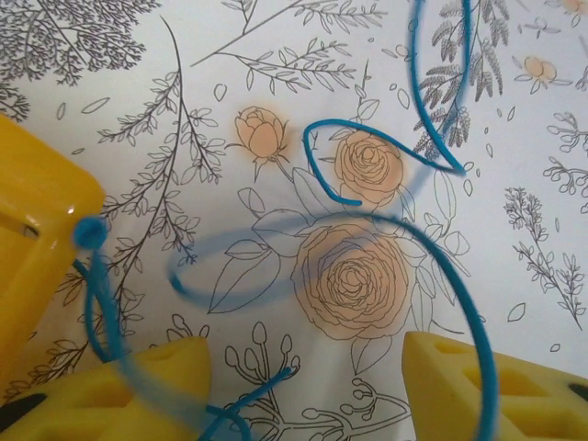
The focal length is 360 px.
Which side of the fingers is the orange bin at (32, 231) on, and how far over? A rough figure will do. Left: 5 centimeters.
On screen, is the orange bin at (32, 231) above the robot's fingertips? Yes.
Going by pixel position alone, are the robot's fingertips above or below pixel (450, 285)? Below.
